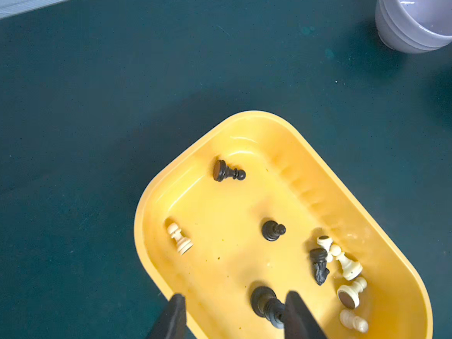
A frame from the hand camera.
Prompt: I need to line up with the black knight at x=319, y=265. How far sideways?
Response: Close to 84 millimeters to the right.

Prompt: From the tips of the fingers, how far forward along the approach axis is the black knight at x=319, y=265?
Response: Around 127 millimeters forward.

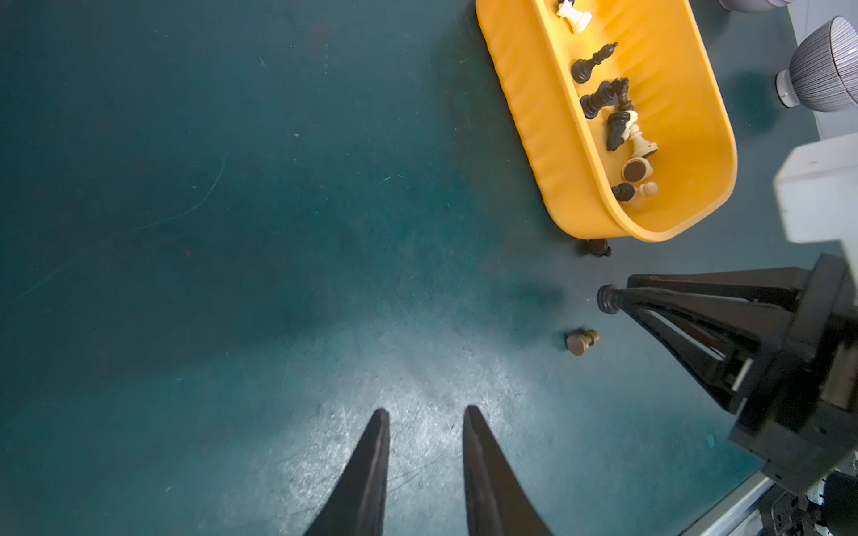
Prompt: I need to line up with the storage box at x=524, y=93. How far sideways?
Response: Close to 73 millimeters to the right.

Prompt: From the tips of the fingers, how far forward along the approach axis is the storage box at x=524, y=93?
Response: Around 187 millimeters forward.

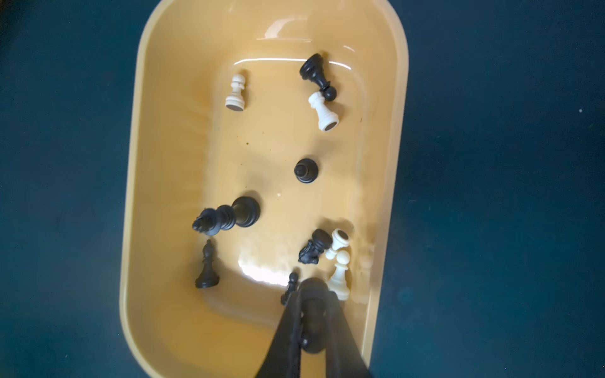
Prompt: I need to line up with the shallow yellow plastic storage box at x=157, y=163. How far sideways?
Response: Close to 108 millimeters to the left.

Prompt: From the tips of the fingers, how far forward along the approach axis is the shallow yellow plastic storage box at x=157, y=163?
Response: Around 79 millimeters forward.

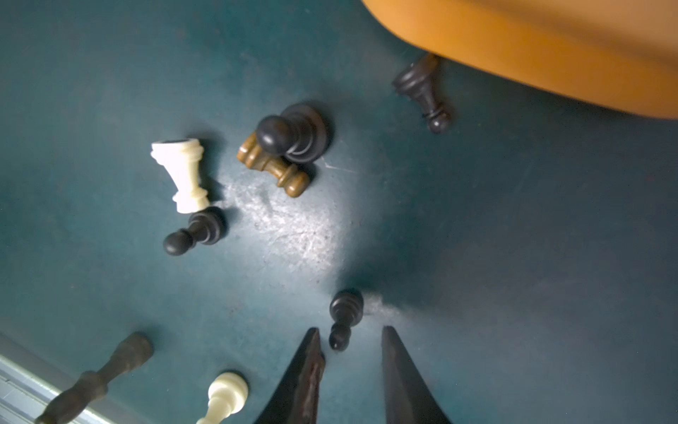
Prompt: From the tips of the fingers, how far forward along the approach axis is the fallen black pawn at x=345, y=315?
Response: Around 14 millimeters forward.

